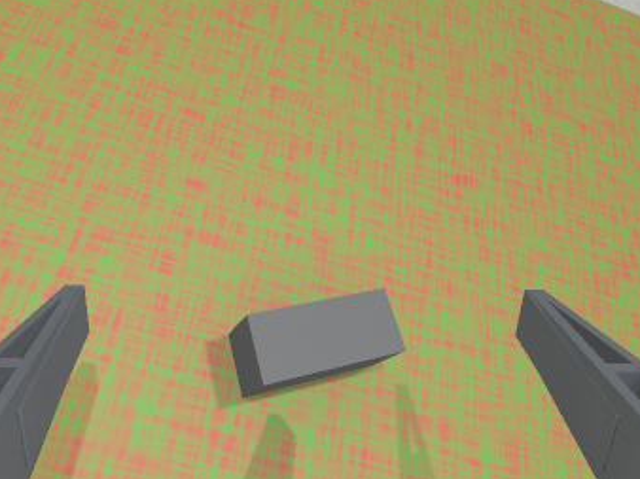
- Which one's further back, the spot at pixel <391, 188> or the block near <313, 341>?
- the spot at pixel <391, 188>
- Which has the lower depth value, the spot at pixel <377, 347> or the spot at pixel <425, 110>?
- the spot at pixel <377, 347>
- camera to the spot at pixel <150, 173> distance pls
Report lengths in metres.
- 0.22 meters
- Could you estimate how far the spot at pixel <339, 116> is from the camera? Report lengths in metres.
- 0.26 meters
